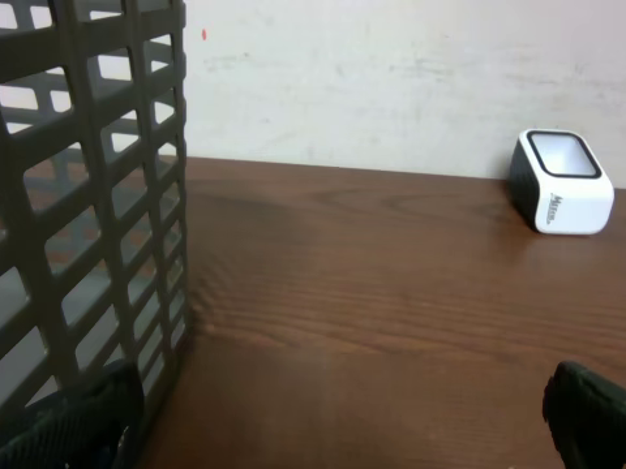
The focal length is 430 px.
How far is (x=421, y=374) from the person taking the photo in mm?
294

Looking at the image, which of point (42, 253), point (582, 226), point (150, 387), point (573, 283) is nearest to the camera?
point (42, 253)

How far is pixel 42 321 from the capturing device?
0.134 meters

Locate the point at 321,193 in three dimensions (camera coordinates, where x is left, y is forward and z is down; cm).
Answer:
(-1.1, 52.3, -5.1)

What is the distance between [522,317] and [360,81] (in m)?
0.346

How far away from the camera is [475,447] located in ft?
0.818

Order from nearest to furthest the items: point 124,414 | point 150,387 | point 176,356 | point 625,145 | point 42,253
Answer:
point 124,414 → point 42,253 → point 150,387 → point 176,356 → point 625,145

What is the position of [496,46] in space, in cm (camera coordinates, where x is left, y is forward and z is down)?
(-22.4, 50.0, -23.0)

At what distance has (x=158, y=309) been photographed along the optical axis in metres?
0.221

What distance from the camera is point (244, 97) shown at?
0.564 m

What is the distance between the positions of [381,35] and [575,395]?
511 millimetres

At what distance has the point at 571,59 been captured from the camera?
1.636ft

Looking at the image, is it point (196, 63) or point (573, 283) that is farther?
point (196, 63)

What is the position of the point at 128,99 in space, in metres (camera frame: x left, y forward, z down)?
(0.069, 0.164, -0.051)

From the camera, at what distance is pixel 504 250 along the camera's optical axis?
429 mm

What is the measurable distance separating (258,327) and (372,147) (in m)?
0.338

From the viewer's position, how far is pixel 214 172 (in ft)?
1.846

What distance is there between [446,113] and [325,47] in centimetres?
17.7

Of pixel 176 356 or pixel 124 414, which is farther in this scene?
pixel 176 356

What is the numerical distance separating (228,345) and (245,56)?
38.1 centimetres

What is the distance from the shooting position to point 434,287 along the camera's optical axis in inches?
14.81

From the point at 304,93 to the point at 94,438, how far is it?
520 millimetres

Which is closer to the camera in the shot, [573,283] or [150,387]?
[150,387]
